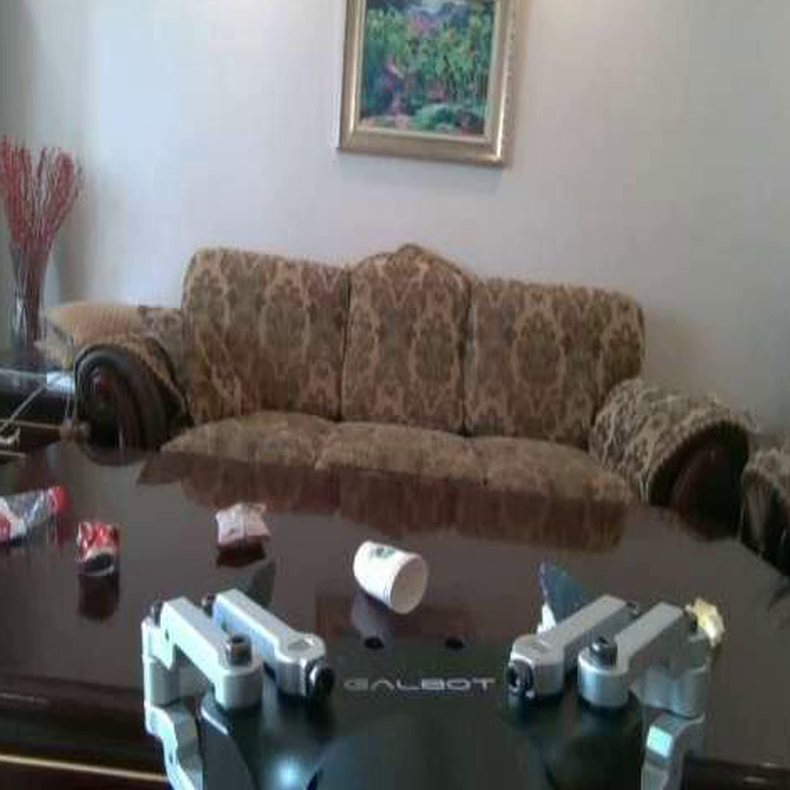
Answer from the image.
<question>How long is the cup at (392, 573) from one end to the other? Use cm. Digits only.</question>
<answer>11.5</answer>
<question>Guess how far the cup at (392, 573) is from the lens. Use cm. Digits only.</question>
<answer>79.4</answer>
